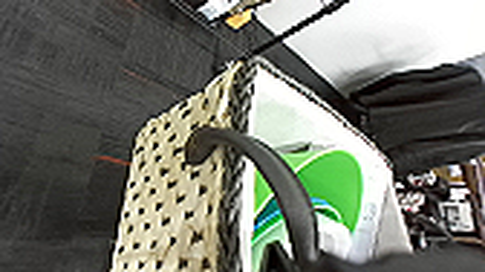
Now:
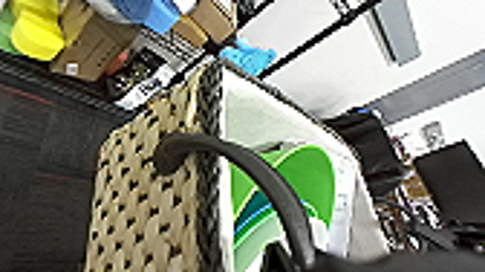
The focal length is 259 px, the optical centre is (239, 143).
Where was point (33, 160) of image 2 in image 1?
[119, 56]
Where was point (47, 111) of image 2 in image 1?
[132, 12]
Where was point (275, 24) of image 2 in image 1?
out of view
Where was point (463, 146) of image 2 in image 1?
out of view
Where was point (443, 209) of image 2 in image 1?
out of view
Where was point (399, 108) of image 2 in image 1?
out of view
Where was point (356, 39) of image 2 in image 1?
out of view
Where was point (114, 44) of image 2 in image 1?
out of view
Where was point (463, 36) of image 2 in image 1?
out of view
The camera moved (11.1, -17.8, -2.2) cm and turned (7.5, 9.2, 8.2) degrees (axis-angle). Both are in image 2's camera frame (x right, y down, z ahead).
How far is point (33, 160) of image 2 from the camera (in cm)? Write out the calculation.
In image 1: (119, 56)
Lens distortion: small
Corrected for the turn = (119, 56) rotated by (-7.5, -9.2, -8.2) degrees = (59, 108)
Disparity in y = 108 - 160 = -52 px
Pixels from centre = 108 - 143 = -35 px
Depth = (focal length · move down - pixels from centre · move ahead) / disparity = (259 · (-17.8) - (-35) · (-2.2)) / (-52) = (-4610.2 - 77) / (-52) = -4687.2 / (-52) = 90.1 cm
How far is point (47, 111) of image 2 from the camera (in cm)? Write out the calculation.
In image 1: (132, 12)
Lens distortion: small
Corrected for the turn = (132, 12) rotated by (-7.5, -9.2, -8.2) degrees = (71, 62)
Disparity in y = 62 - 111 = -49 px
Pixels from centre = 62 - 143 = -81 px
Depth = (focal length · move down - pixels from centre · move ahead) / disparity = (259 · (-17.8) - (-81) · (-2.2)) / (-49) = (-4610.2 - 178.2) / (-49) = -4788.4 / (-49) = 97.7 cm
